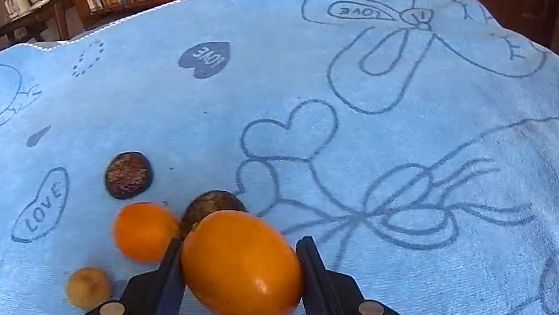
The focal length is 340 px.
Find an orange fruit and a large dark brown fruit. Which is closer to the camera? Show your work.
Orange fruit: at (239, 267), depth ≈ 9.5 cm
Large dark brown fruit: at (128, 174), depth ≈ 23.5 cm
Depths: 9.5 < 23.5
Closer: orange fruit
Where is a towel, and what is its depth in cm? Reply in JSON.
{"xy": [450, 167], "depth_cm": 19.2}
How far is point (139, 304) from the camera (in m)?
0.08
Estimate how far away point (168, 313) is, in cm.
8.4
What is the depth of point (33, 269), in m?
0.21
